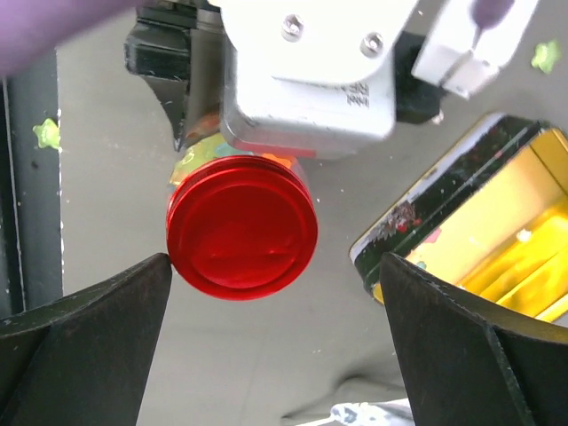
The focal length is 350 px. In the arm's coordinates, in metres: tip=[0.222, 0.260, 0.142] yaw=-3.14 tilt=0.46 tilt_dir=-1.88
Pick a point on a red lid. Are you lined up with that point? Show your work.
Red lid: at (241, 225)
Where the gripper would land: (274, 261)
Offset right in the picture ≈ -0.013 m
Offset up in the picture ≈ 0.017 m
Picture right, in the arm's axes = (cos(yaw), sin(yaw)) = (cos(-3.14), sin(-3.14)) = (-1.000, -0.002)
Picture up, in the arm's axes = (-sin(yaw), cos(yaw)) = (0.002, -1.000)
Move = offset right * picture right + offset up * picture up = -0.013 * (-1.000, -0.002) + 0.017 * (0.002, -1.000) = (0.013, -0.017) m
New position = tip + move = (0.222, 0.260) + (0.013, -0.017) = (0.235, 0.243) m
Length of the move = sqrt(0.013^2 + (-0.017)^2) = 0.021 m
Lined up (within 0.02 m)? 0.021 >= 0.02, so no
